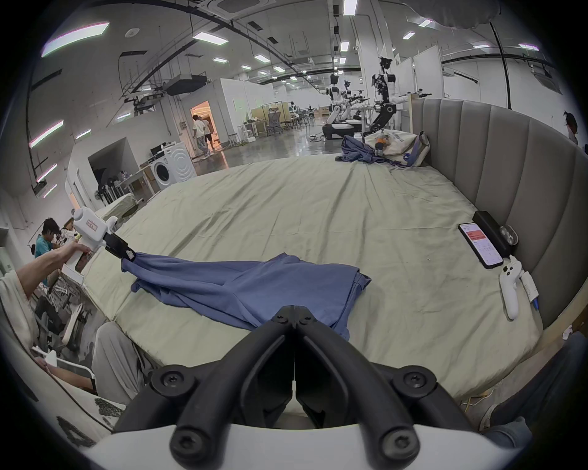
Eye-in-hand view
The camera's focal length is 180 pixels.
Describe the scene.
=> A bed with a pale green sheet and a grey padded headboard stands in a large, brightly lit indoor space. A blue garment is stretched across the bed, with a white hand-held device gripping one end of it. People, robotic equipment and a white front-loading machine can be seen in the background.
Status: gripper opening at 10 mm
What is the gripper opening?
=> 10 mm
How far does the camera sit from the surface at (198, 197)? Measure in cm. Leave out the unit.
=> 81.8
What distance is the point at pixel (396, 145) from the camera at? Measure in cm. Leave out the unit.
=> 70.7
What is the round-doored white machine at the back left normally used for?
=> Washing or drying clothes
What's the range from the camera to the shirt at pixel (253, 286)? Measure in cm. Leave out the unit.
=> 29.1
